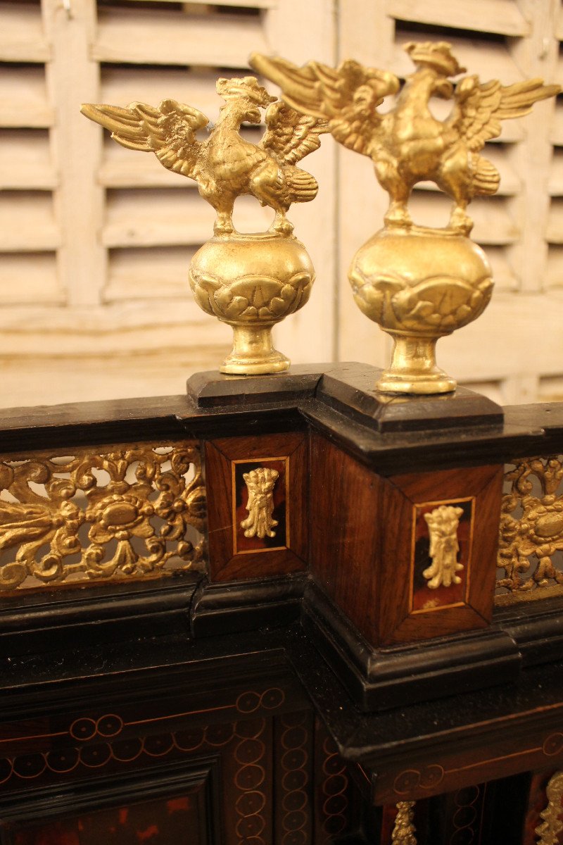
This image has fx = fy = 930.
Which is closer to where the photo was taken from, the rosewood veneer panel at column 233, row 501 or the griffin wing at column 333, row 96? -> griffin wing
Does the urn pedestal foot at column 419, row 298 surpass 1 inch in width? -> yes
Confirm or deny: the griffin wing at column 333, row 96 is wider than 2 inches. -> no
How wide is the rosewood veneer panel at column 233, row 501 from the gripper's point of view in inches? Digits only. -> 2.3
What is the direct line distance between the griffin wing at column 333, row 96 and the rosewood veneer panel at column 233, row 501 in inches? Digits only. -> 9.0
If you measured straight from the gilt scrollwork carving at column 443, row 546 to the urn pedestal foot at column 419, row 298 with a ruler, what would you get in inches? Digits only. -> 5.0
